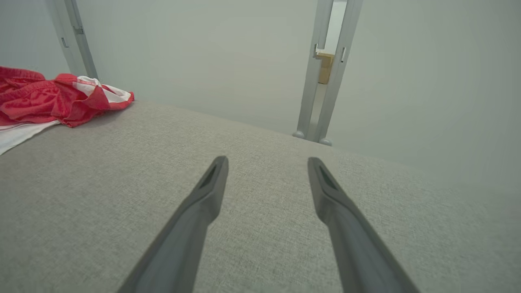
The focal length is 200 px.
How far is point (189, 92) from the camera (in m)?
0.76
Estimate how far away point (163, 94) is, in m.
0.82
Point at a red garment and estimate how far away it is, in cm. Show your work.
Location: (71, 99)
Edge pixels: (65, 124), (67, 73)
Span in pixels = √((67 − 65)² + (124 − 73)²) = 51 px
Actual span ≈ 8.3 cm
Distance from the camera = focal length × actual span / span in pixels = 200 × 8.3 / 51 = 32.5 cm
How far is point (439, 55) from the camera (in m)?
0.44
